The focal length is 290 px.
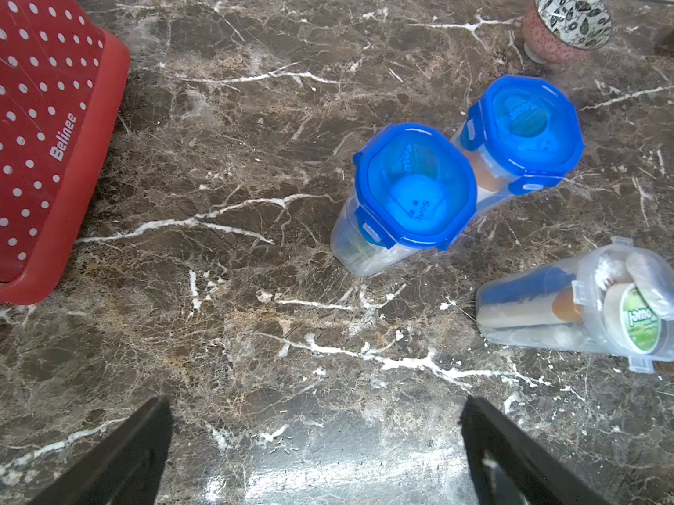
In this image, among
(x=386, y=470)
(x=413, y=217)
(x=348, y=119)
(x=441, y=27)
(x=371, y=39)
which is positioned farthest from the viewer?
(x=441, y=27)

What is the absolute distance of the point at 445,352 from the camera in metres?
0.333

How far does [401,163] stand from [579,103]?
1.409 ft

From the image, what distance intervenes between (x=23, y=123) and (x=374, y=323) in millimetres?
351

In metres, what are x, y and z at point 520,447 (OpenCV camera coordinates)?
(0.045, 0.045, 0.076)

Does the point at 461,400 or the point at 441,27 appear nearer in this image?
the point at 461,400

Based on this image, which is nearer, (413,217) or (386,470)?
(413,217)

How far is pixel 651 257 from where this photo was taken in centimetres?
22.9

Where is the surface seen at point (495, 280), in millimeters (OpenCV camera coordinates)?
(173, 28, 340)

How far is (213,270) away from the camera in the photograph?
303 mm

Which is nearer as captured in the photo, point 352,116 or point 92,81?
point 92,81

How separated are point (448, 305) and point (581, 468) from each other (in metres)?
0.207

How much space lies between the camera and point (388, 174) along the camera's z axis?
0.205m

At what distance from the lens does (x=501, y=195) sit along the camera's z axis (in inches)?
10.21

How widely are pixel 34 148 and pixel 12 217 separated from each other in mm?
56

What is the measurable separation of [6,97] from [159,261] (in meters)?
0.162

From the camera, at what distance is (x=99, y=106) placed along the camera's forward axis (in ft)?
0.908

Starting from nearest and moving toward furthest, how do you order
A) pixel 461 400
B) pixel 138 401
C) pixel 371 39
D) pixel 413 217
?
pixel 413 217 < pixel 138 401 < pixel 461 400 < pixel 371 39

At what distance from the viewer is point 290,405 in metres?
0.289

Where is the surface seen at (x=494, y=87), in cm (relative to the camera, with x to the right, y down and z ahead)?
(12.1, -12.0, 23.7)

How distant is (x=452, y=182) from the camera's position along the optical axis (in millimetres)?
212

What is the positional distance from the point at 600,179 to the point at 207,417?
22.34 inches

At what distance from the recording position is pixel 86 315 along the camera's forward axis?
0.269m
